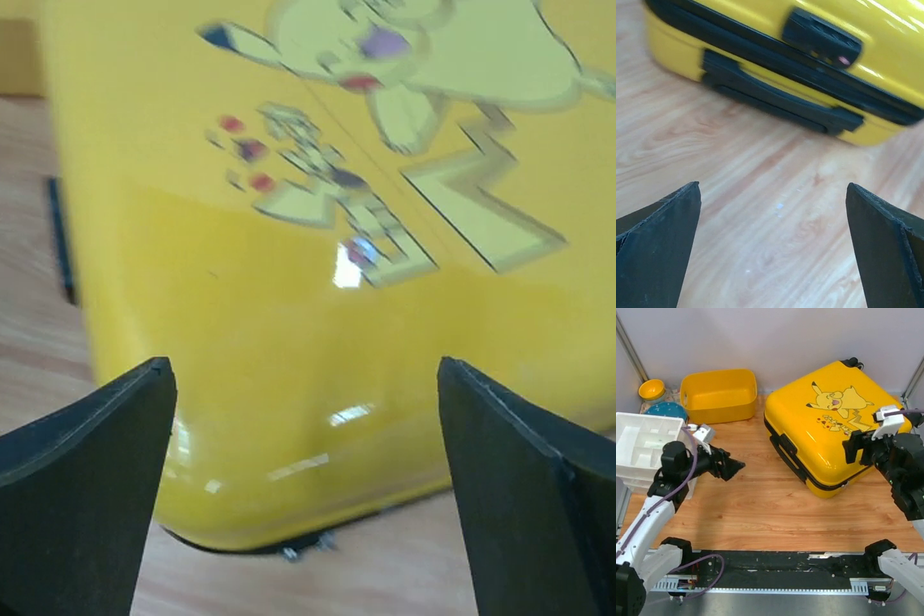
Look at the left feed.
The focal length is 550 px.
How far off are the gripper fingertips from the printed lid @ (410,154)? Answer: 16.1cm
